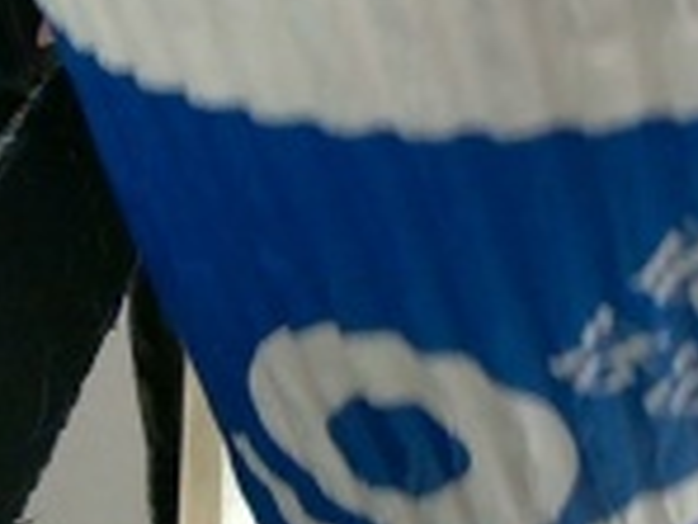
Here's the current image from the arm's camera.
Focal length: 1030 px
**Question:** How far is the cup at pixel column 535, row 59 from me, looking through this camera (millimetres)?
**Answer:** 53 mm

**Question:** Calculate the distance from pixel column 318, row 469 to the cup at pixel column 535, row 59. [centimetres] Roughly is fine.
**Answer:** 4 cm

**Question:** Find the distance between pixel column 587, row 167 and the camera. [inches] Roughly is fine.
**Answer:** 2 in

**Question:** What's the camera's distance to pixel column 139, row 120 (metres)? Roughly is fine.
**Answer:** 0.07 m

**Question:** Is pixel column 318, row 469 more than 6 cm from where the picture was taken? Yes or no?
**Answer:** Yes

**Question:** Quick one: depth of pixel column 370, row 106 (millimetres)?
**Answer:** 56 mm

